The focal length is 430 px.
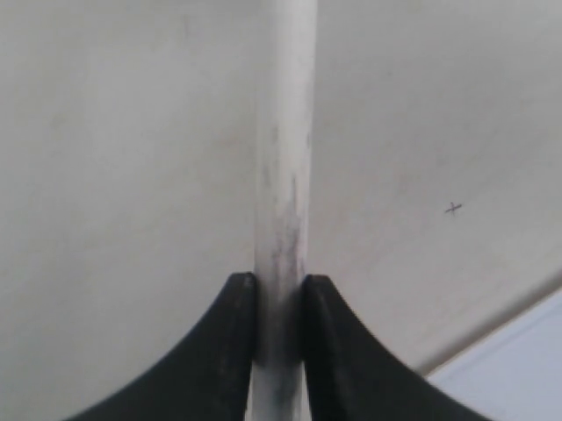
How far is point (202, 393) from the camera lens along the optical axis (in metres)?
0.064

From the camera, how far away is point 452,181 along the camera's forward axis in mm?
242

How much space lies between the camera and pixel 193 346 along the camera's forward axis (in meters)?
0.079

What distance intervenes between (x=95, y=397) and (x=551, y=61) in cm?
31.6

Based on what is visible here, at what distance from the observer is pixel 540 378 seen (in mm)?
265

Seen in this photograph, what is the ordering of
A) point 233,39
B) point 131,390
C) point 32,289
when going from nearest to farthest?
point 131,390 → point 233,39 → point 32,289

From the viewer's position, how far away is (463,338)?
26.0 centimetres

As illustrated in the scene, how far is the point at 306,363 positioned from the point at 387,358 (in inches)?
1.23

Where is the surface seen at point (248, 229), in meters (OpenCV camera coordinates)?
(-0.017, 0.022, 0.242)

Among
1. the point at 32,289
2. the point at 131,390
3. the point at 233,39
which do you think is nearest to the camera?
the point at 131,390

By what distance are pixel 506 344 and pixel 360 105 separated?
167mm

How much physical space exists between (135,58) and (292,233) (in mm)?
159

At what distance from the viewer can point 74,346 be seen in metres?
0.250

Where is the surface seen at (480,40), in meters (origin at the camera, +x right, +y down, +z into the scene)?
(0.105, -0.078, 0.228)

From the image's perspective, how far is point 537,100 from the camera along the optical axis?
0.771 ft

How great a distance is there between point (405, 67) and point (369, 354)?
7.28 inches

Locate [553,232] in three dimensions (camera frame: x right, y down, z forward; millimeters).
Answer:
(157, 24, 250)

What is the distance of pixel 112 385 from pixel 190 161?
0.460 feet

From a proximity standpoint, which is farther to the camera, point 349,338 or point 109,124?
point 109,124

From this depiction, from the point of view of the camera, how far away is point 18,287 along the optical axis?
0.795 ft

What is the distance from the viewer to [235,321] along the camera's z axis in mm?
89

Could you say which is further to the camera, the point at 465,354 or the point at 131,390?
the point at 465,354

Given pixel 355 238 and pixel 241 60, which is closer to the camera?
pixel 241 60
